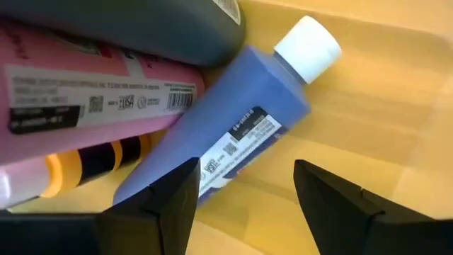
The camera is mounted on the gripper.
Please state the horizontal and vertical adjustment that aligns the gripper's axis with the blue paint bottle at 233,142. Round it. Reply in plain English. You'd go 1 cm left and 1 cm up.
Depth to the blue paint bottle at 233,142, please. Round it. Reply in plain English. 11 cm from the camera.
